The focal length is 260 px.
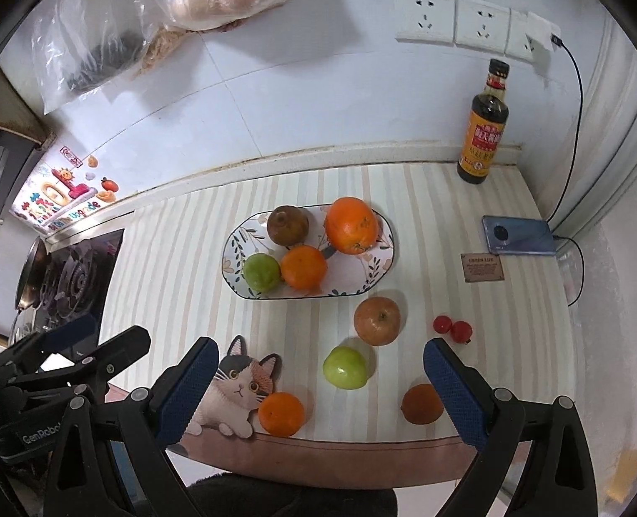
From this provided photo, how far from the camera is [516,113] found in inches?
12.32

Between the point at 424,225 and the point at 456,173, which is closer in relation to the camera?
the point at 424,225

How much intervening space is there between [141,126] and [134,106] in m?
0.05

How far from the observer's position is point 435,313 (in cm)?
33.8

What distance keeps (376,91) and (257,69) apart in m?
0.19

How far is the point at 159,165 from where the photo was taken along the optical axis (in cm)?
47.7

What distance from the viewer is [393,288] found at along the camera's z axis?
367mm

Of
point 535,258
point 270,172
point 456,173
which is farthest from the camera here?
point 270,172

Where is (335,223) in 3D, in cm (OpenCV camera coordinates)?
(2.3, -4.7, 34.5)

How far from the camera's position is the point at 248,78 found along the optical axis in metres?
0.32

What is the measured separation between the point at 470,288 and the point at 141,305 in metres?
0.62

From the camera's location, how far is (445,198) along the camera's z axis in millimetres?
414

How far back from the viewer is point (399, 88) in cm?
33.0

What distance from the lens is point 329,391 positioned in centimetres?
32.2

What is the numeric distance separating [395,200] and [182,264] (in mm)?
423

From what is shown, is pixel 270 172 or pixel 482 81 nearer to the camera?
pixel 482 81

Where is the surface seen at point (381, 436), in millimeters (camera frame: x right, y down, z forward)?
(85, 238, 279)
